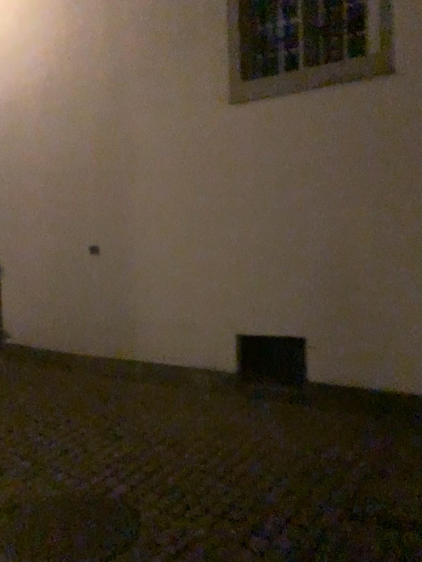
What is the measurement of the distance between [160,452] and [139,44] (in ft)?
11.2

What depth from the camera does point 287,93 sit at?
4.18 meters

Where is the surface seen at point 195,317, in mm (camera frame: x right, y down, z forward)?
(-130, 311, 4697)

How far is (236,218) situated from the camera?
14.5ft

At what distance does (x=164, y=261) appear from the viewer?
4863 millimetres

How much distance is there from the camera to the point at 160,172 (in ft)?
15.8

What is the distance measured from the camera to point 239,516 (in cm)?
288

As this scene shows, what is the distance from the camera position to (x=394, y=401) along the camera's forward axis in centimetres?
389

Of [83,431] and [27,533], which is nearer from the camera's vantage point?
[27,533]

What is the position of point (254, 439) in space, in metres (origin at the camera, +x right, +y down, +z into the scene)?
(0.30, 1.09, 3.78)

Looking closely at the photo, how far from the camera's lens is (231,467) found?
3.41m

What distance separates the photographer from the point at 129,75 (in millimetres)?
4894

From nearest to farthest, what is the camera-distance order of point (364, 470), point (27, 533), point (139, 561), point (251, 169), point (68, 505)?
point (139, 561), point (27, 533), point (68, 505), point (364, 470), point (251, 169)

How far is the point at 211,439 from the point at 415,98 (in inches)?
106

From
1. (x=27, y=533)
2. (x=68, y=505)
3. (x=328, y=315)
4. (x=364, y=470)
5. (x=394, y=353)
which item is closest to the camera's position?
(x=27, y=533)

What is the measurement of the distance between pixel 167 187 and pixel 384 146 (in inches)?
74.2

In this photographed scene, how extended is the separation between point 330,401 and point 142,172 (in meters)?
2.54

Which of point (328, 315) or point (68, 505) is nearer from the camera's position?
point (68, 505)

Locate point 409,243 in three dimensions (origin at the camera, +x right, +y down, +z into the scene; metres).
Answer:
(1.34, -0.25, 3.70)

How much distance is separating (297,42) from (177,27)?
3.46 feet

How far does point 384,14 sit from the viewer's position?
12.2 ft

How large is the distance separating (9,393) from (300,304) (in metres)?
2.75

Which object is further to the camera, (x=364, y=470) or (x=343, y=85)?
(x=343, y=85)
